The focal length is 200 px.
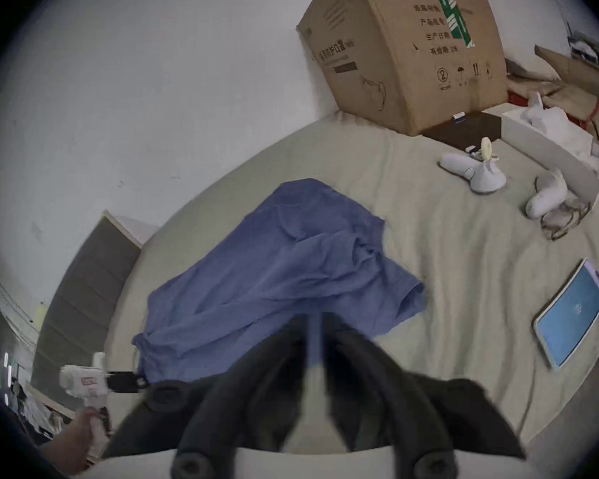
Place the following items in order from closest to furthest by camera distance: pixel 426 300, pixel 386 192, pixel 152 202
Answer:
pixel 426 300 < pixel 386 192 < pixel 152 202

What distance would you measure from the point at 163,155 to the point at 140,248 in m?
0.685

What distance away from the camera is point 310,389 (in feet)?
0.629

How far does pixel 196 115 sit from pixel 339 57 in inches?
27.67

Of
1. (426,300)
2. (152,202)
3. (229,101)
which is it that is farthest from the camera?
(152,202)

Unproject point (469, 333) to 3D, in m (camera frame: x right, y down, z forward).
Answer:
(0.179, 0.104, 0.145)

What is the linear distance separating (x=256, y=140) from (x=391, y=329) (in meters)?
1.001

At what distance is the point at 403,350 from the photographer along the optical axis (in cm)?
17.6

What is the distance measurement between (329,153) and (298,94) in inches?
20.93

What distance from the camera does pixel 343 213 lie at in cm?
33.8

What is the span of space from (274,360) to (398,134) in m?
0.578

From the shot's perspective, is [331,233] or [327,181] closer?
[331,233]

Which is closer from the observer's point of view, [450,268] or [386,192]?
[450,268]

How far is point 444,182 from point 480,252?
0.155m

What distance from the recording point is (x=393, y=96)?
398 mm

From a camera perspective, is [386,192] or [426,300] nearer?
[426,300]

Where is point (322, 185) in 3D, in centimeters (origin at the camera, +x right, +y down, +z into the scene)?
(4.8, -11.5, 41.2)

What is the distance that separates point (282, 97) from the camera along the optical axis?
806 mm

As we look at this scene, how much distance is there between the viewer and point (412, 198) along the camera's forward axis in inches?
11.78

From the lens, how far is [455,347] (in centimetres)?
14.7

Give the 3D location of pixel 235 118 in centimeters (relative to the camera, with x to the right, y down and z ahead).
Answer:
(-32.4, -58.7, 83.1)

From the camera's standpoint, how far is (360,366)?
0.062 meters

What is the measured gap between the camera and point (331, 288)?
25.5 centimetres
